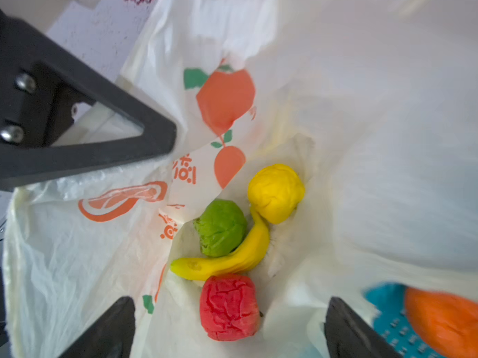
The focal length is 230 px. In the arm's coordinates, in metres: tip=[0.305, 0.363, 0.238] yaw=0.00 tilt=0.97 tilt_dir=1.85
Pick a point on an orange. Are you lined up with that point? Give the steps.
Orange: pixel (470, 331)
Where the gripper would land if lowered straight down: (290, 301)
Error right in the image ≈ 0.138 m
Error up in the image ≈ -0.020 m
Image right, in the arm's axes = (cos(yaw), sin(yaw)) = (cos(0.00), sin(0.00)) = (1.000, 0.000)
Image up, in the arm's axes = (-sin(yaw), cos(yaw)) = (0.000, 1.000)
Move = error right × image right + error up × image up = 0.138 × (1.000, 0.000) + (-0.020) × (0.000, 1.000) = (0.138, -0.020) m
Target = tip + move = (0.305, 0.363) + (0.138, -0.020) = (0.443, 0.343) m
Distance to move = √(0.138² + (-0.020)²) = 0.139 m
Lined up (within 0.02 m)? 0.139 ≥ 0.02, so no
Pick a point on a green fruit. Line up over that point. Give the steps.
Green fruit: pixel (220, 225)
Where the gripper would land if lowered straight down: (290, 301)
Error right in the image ≈ -0.075 m
Error up in the image ≈ 0.079 m
Image right, in the arm's axes = (cos(yaw), sin(yaw)) = (cos(0.00), sin(0.00)) = (1.000, 0.000)
Image up, in the arm's axes = (-sin(yaw), cos(yaw)) = (0.000, 1.000)
Move = error right × image right + error up × image up = -0.075 × (1.000, 0.000) + 0.079 × (0.000, 1.000) = (-0.075, 0.079) m
Target = tip + move = (0.305, 0.363) + (-0.075, 0.079) = (0.230, 0.442) m
Distance to move = √((-0.075)² + 0.079²) = 0.109 m
Lined up before moving (within 0.02 m)? 0.109 ≥ 0.02, so no
